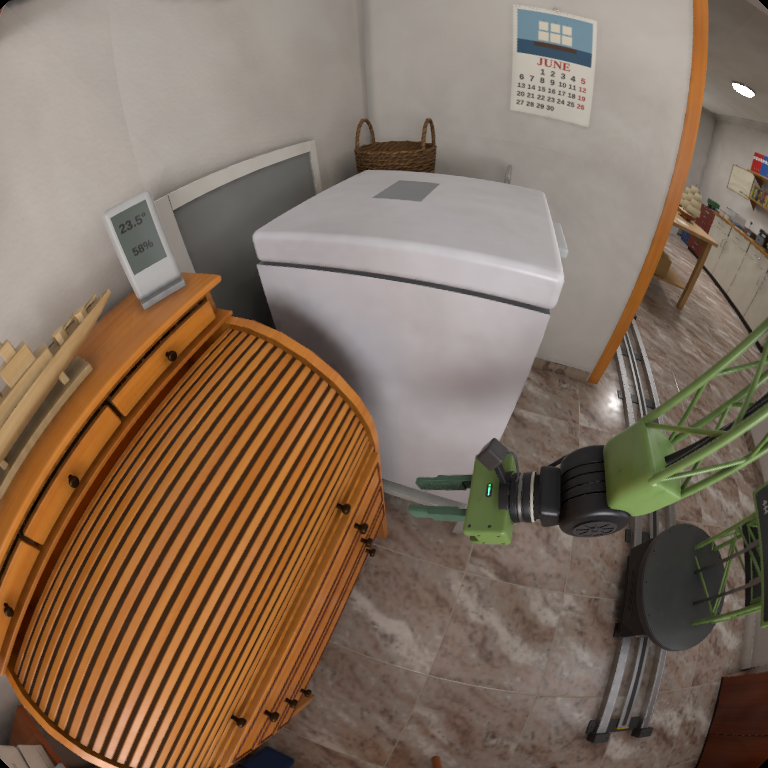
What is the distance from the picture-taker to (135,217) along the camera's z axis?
0.328 m

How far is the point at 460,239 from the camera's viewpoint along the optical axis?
418 mm

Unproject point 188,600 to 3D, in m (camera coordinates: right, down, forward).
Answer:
(-0.224, 0.248, 0.264)

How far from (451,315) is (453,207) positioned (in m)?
0.224

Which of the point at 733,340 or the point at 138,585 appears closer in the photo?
the point at 138,585

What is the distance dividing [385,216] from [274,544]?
1.708 feet

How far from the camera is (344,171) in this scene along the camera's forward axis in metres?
1.023

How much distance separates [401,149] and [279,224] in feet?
2.874

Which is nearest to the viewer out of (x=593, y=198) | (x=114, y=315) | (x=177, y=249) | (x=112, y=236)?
(x=112, y=236)

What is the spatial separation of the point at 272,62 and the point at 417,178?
52.3cm

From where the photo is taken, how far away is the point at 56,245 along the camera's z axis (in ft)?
0.928

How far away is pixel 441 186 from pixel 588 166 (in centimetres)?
78.2

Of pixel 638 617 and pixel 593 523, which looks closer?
pixel 593 523

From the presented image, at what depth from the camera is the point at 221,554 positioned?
0.310m

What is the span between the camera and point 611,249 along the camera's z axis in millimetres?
1047

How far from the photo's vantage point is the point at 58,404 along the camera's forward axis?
268 mm

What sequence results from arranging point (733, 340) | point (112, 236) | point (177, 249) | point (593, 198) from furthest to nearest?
point (733, 340) → point (593, 198) → point (177, 249) → point (112, 236)

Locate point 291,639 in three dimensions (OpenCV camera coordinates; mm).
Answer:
(-141, 389, 371)

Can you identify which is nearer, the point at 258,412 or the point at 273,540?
the point at 273,540

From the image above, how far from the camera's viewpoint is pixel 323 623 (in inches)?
20.44

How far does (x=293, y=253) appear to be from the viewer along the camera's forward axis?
488 mm

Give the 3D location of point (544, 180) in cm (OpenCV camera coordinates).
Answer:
(62.6, -79.3, 97.9)

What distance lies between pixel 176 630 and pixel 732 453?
258.1 cm
